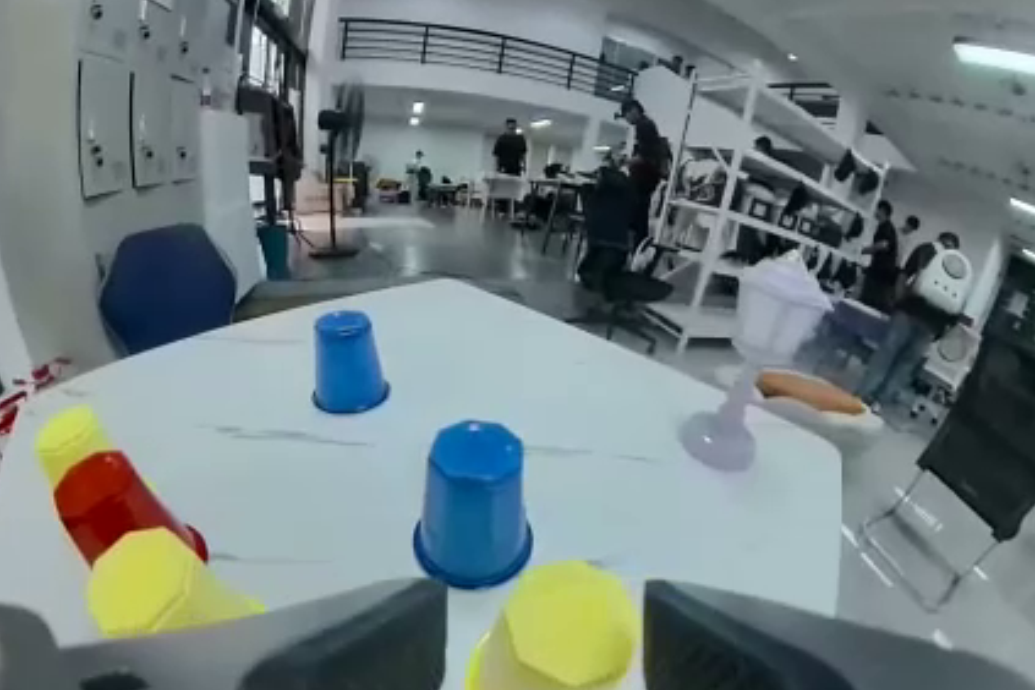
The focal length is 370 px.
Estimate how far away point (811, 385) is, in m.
1.564
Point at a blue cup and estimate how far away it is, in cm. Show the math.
Pixel: (471, 537)
Endpoints: (424, 505), (522, 505)
Span in the image = 522 − 424 = 98 px
Real span ≈ 5.0 cm
Distance = focal length × real span / span in the image = 370 × 5.0 / 98 = 18.9 cm
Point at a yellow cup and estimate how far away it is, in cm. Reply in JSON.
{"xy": [546, 671], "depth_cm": 10.2}
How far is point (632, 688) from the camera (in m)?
0.157
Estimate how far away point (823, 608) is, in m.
0.200
